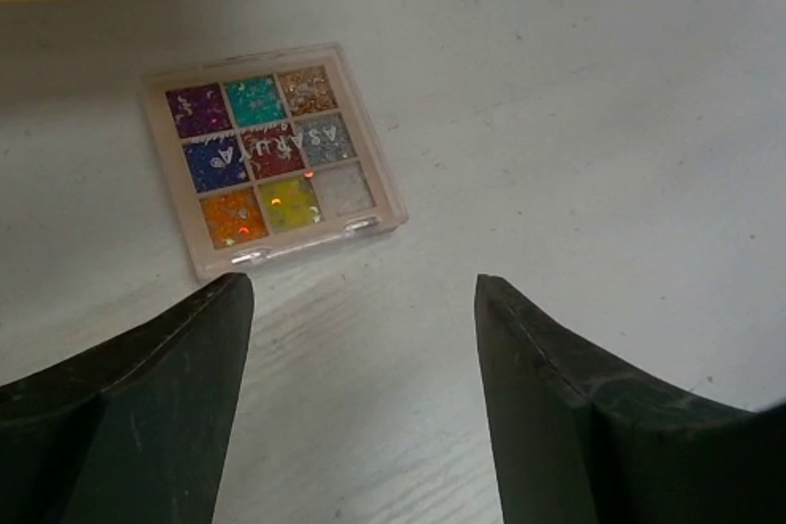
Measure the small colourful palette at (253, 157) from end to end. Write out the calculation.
Real span: about 7.2 cm
Edges: (168, 180), (370, 126)
Apparent span = sqrt((370 - 168)^2 + (180 - 126)^2) = 209 px
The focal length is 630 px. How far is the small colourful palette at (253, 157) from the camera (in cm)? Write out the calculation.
Depth = focal length * real span / apparent span = 630 * 7.2 / 209 = 21.7 cm
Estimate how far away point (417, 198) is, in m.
0.23
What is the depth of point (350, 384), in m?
0.20
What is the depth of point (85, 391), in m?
0.08
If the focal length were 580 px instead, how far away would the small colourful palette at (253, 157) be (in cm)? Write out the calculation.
Depth = focal length * real span / apparent span = 580 * 7.2 / 209 = 20.0 cm
